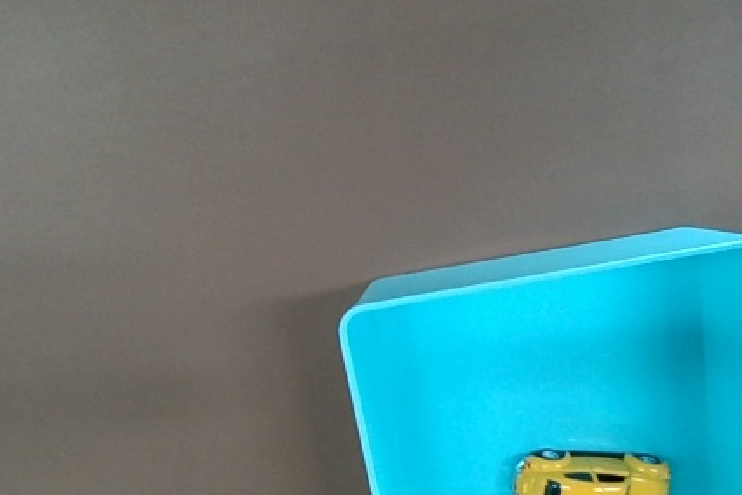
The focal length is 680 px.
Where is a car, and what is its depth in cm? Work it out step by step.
Location: (593, 488)
Edges: (514, 488), (667, 493)
Apparent size = sqrt((667 - 514)**2 + (493 - 488)**2) = 153 px
Actual size ~ 10.4 cm
Distance = focal length * actual size / apparent size = 680 * 10.4 / 153 = 46.2 cm
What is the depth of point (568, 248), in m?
0.434
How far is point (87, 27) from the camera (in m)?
0.413
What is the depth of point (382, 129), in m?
0.425
